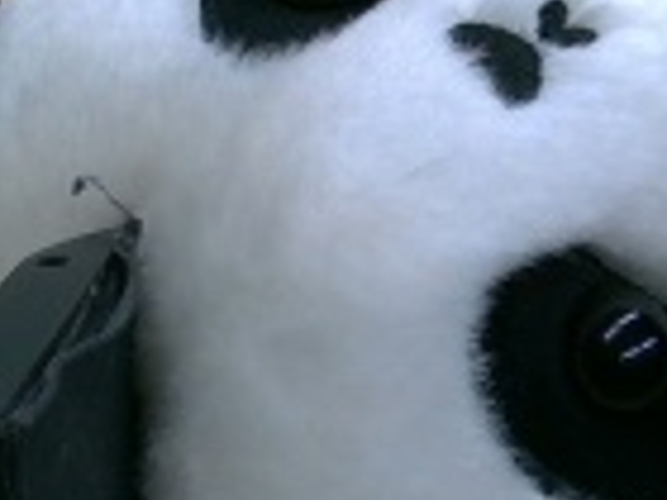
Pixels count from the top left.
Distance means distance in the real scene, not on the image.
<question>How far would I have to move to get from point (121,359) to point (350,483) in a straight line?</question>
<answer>approximately 0.022 metres</answer>
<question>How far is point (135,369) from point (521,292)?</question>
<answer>approximately 0.035 metres</answer>
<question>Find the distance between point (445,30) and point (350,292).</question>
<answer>approximately 0.029 metres</answer>
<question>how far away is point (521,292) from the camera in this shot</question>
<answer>approximately 0.086 metres</answer>
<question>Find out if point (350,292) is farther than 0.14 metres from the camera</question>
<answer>no</answer>
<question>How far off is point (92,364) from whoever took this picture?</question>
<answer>approximately 0.079 metres</answer>
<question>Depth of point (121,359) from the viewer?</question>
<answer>approximately 0.088 metres</answer>
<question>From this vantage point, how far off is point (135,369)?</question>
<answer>approximately 0.093 metres</answer>
